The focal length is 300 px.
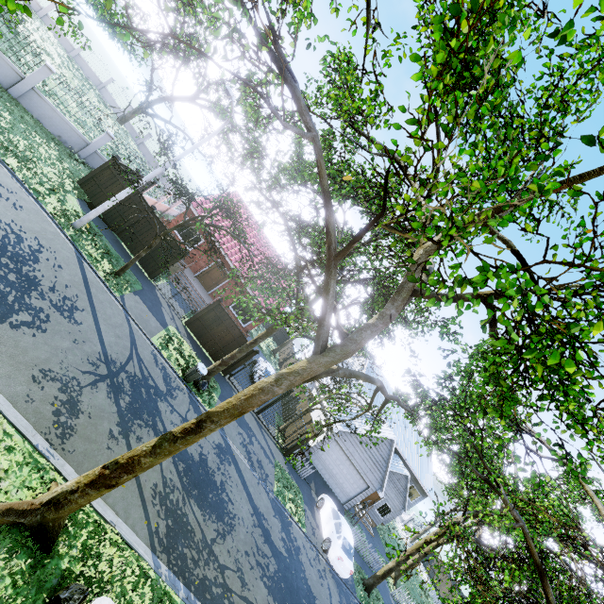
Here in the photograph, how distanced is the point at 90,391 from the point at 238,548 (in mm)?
7388

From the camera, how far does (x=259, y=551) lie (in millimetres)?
11477

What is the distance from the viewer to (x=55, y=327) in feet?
29.7

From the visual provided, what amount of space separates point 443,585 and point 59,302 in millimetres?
60631

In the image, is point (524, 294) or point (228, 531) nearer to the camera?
point (524, 294)

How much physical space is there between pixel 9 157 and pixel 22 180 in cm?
96

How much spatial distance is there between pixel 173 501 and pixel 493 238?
10825mm

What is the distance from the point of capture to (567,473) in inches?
224

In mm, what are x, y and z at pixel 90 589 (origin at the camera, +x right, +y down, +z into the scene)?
(-4067, 5516, 5797)

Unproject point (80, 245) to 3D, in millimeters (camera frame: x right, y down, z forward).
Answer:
(-9527, -2417, 13000)

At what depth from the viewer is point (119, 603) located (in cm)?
615

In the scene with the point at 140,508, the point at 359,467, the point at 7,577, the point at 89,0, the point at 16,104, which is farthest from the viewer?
the point at 359,467

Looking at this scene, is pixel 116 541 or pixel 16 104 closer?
pixel 116 541

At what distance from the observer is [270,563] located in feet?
38.2

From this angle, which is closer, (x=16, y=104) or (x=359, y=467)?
(x=16, y=104)

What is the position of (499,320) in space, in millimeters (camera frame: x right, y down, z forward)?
(1976, 184, 3018)

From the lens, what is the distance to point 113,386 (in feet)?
32.1

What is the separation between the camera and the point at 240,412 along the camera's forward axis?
5.85 meters

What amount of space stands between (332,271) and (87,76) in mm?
46217

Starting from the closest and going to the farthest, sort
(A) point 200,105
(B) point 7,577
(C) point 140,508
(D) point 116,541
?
(B) point 7,577 < (D) point 116,541 < (C) point 140,508 < (A) point 200,105

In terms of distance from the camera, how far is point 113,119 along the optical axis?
1318 inches

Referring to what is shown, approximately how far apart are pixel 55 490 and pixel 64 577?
1.57m

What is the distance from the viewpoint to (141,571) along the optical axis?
23.1 feet
